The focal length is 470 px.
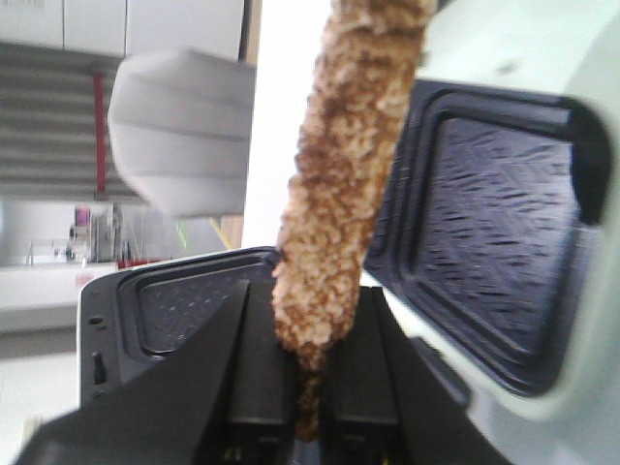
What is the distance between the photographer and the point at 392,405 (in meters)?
0.075

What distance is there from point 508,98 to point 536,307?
0.100 metres

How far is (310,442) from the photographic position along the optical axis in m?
0.100

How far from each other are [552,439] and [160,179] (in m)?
1.334

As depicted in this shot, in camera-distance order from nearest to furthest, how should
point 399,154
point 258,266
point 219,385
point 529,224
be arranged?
point 219,385
point 529,224
point 399,154
point 258,266

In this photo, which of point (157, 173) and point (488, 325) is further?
point (157, 173)

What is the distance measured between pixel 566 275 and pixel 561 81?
0.083m

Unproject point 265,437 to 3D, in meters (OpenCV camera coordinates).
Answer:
(-0.007, 0.035, 0.075)

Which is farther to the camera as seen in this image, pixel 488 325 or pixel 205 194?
pixel 205 194

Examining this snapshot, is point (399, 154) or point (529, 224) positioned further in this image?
point (399, 154)

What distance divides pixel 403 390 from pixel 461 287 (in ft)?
0.650

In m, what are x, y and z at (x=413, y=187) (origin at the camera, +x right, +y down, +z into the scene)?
(0.064, -0.015, 0.299)

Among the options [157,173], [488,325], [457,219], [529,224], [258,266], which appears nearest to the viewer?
[529,224]

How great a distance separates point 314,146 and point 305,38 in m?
0.544

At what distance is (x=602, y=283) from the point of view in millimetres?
192

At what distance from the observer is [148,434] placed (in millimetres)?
62

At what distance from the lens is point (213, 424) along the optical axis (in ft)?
0.224

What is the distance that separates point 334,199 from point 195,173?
1.459 metres

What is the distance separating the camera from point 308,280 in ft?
0.284

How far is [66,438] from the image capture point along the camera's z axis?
0.061 metres

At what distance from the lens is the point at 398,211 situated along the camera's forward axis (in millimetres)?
313

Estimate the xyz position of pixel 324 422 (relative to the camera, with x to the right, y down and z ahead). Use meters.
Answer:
(0.002, 0.036, 0.081)

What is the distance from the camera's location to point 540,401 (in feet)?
0.702
